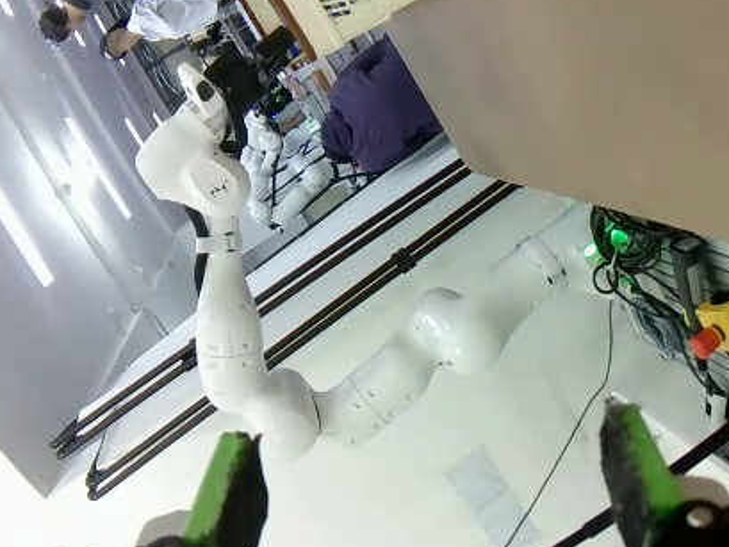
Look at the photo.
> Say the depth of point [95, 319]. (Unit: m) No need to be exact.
3.55 m
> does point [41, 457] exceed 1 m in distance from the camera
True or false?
True
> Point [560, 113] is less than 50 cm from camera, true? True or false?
False
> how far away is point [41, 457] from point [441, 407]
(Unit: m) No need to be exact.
1.70 m
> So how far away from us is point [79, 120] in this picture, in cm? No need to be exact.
540 cm
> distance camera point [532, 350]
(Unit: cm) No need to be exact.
147 cm
